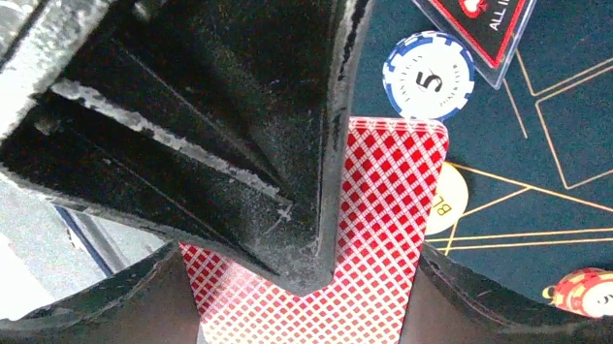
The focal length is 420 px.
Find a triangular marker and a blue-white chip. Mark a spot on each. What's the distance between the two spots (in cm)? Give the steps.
Triangular marker: pixel (477, 4), depth ≈ 19.9 cm
Blue-white chip: pixel (429, 64), depth ≈ 19.1 cm
Difference across the image ≈ 4.1 cm
Depth difference = 19.9 − 19.1 = 0.8 cm
Distance = √(difference across the image² + depth difference²) = √(4.1² + 0.8²) = 4.2 cm
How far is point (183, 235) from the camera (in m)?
0.08
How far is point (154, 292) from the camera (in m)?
0.09
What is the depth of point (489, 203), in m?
0.25
